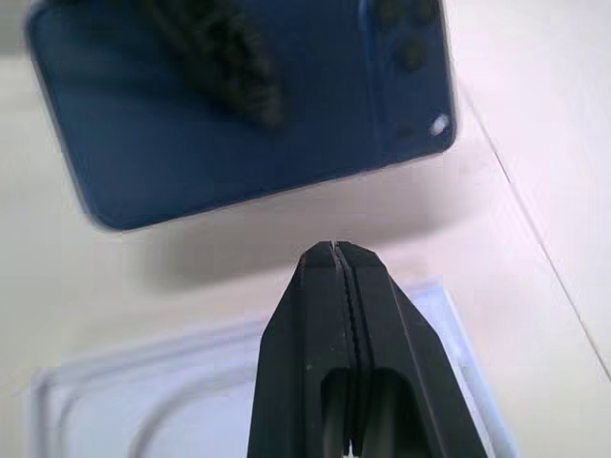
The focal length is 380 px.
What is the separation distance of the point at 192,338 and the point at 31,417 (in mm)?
67

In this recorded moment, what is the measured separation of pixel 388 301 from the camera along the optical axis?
68 mm

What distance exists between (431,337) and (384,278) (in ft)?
0.045

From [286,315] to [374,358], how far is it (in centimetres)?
1.8

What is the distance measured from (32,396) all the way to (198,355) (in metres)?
0.066

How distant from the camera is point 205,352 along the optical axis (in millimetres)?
175

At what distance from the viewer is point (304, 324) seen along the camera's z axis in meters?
0.063

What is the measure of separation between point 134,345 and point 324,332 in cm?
13.8

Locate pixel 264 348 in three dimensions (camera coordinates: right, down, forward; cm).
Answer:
(-0.6, 2.1, 6.4)

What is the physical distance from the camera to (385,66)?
0.139 m

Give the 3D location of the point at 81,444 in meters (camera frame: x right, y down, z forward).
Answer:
(-0.087, 0.086, 0.148)

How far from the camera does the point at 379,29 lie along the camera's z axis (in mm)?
134

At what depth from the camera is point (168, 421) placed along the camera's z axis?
0.160 meters

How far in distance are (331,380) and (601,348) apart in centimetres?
26.7

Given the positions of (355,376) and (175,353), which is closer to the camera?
(355,376)

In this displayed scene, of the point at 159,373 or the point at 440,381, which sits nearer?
the point at 440,381

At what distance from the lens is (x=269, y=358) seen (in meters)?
0.062

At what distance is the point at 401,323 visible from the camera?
64 millimetres

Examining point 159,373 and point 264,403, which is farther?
point 159,373

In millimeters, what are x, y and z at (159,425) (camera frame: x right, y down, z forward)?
(-60, 83, 158)

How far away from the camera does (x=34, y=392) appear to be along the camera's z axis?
15.1 centimetres
